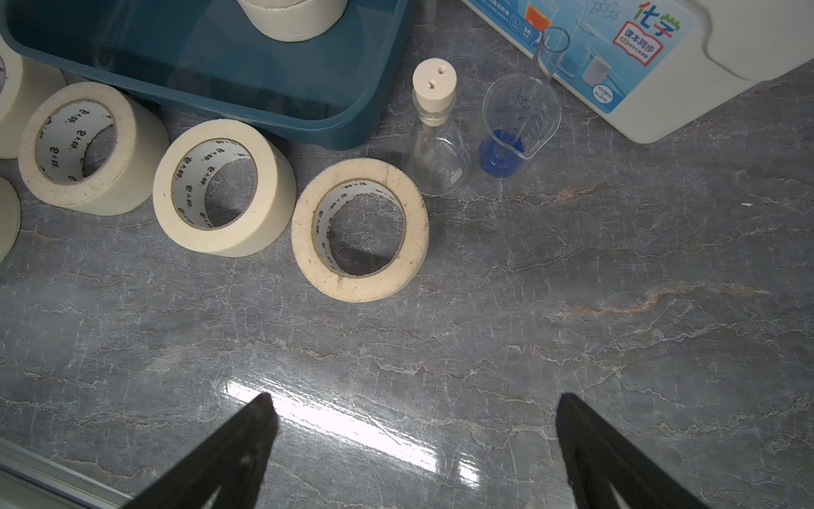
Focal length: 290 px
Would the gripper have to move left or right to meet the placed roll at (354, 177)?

Left

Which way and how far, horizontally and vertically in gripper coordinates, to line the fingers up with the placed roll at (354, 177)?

5.4 centimeters to the left and 2.7 centimeters up

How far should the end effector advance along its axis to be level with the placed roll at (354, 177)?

18.7 centimeters

